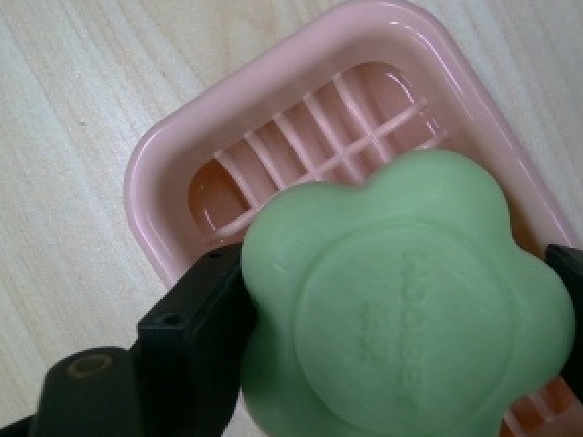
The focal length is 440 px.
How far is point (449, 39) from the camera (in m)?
0.096
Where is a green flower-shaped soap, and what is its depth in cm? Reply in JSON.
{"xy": [413, 332], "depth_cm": 6.7}
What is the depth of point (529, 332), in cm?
6.9
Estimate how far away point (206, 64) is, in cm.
12.9
